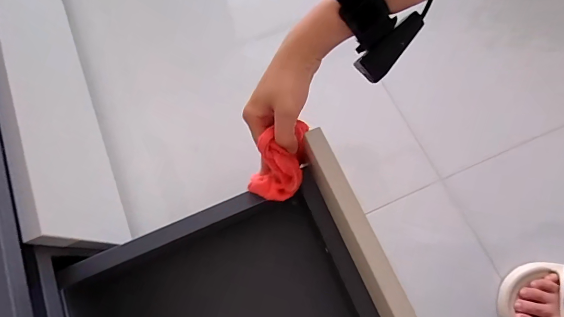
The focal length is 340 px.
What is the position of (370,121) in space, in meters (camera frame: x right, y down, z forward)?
(0.156, -0.066, 0.594)

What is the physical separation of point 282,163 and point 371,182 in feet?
1.073

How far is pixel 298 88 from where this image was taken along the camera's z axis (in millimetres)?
307

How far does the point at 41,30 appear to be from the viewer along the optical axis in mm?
545

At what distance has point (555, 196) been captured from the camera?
0.724 m

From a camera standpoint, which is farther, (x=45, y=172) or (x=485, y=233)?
(x=485, y=233)

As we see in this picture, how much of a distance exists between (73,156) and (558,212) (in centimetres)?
98.4

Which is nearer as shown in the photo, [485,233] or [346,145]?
[346,145]

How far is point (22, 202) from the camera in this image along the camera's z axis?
311 mm

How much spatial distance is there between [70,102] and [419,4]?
1.895ft

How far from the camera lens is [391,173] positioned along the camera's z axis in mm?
605

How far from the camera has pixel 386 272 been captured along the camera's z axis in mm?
293

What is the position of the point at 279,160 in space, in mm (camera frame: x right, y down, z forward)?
(-2, 2, 334)

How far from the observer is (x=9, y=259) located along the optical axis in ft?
0.839

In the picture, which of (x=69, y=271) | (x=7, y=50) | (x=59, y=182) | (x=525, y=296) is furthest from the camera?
(x=59, y=182)

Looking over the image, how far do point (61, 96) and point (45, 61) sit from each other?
0.194ft

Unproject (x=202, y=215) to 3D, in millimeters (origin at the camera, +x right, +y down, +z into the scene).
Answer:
(-85, 61, 359)

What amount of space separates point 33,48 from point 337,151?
538 millimetres

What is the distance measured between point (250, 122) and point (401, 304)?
217 millimetres

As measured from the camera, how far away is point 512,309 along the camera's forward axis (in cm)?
45.2

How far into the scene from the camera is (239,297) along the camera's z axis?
50.2 cm

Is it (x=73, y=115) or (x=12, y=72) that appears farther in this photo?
(x=73, y=115)

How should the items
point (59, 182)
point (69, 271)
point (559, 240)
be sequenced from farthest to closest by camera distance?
point (559, 240), point (59, 182), point (69, 271)
